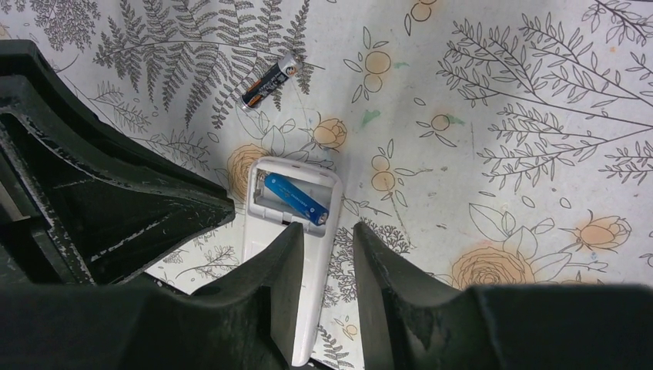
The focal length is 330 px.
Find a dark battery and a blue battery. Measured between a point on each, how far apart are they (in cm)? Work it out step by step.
Dark battery: at (284, 69), depth ≈ 17.2 cm
Blue battery: at (305, 204), depth ≈ 17.5 cm
Offset across the image ≈ 7.1 cm
Depth offset = 17.5 − 17.2 = 0.3 cm
Straight-line distance = √(offset across the image² + depth offset²) = √(7.1² + 0.3²) = 7.1 cm
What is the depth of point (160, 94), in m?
0.213
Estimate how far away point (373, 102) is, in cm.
17.1
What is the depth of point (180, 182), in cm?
17.6
